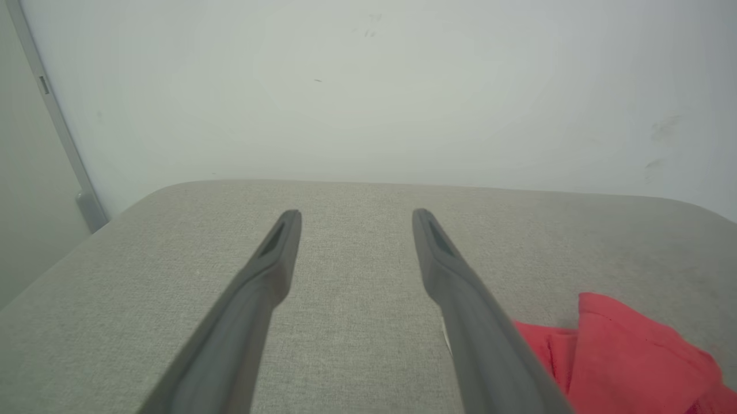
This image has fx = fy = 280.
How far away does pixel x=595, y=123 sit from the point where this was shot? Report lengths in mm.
around 664mm
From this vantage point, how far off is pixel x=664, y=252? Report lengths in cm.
around 37.1cm
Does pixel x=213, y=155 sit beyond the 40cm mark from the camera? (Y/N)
Y
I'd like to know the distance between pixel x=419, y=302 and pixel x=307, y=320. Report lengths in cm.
around 11.2cm
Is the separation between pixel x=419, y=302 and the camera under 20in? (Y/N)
Y
